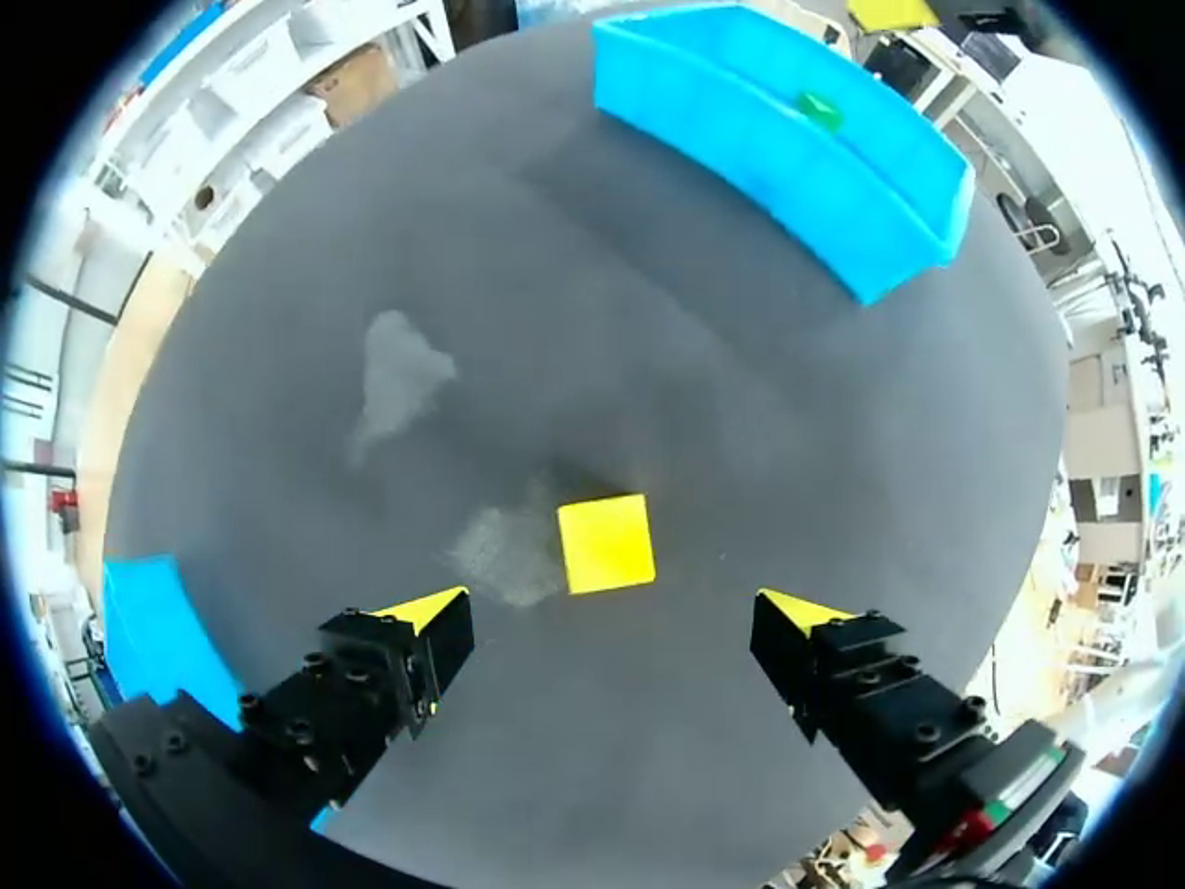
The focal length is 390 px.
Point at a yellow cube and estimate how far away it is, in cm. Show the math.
Pixel: (606, 543)
Edges: (600, 498), (613, 590)
Span in the image = √((613 - 600)² + (590 - 498)²) = 93 px
True span ≈ 3.2 cm
Distance from the camera = focal length × true span / span in the image = 390 × 3.2 / 93 = 13.4 cm
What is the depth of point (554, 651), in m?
0.155
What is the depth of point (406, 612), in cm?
8.4
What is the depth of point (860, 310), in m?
0.181
